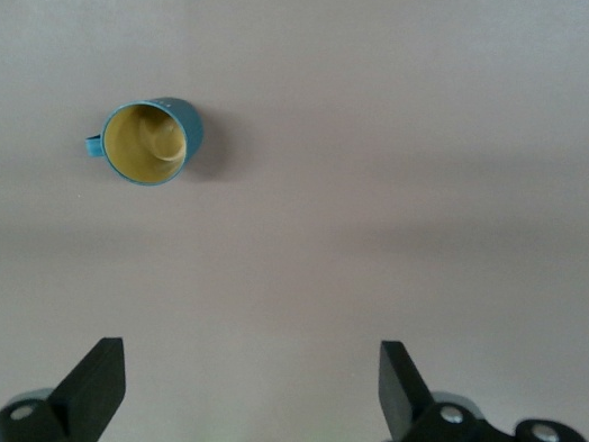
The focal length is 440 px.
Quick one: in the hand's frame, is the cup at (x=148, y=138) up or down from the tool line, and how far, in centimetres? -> up: 8.1 centimetres
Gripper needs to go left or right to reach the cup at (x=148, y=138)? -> left
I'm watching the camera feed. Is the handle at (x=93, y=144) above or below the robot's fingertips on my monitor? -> above
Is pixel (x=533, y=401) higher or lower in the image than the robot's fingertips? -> lower
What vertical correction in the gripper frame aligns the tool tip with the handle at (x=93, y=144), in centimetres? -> up: 7.5 centimetres
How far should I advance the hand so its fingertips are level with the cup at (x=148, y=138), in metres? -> 0.353 metres
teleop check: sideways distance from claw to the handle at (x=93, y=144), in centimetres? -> left: 17.5 centimetres
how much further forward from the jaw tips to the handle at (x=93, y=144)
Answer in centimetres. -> 27.5 centimetres
